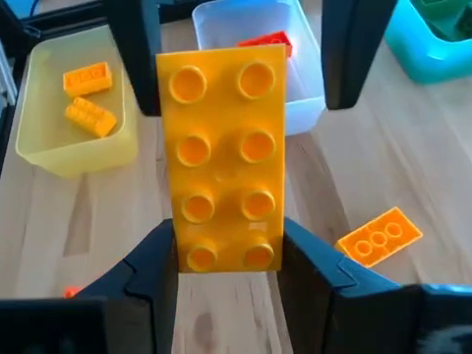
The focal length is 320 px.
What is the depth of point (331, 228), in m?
0.31
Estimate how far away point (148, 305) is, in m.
0.06
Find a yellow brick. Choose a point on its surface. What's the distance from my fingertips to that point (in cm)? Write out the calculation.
Where the fingertips would meet: at (223, 232), depth ≈ 10.9 cm
Yellow brick: at (220, 84), depth ≈ 7.9 cm
Forward = object depth − fingertip depth = 7.9 − 10.9 = -3.0 cm
Right of the fingertips ≈ -0.3 cm
Down from the fingertips ≈ -4.2 cm
Straight-line distance = √(forward² + right² + down²) = √((-3.0)² + (-0.3)² + (-4.2)²) = 5.2 cm
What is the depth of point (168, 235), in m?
0.09
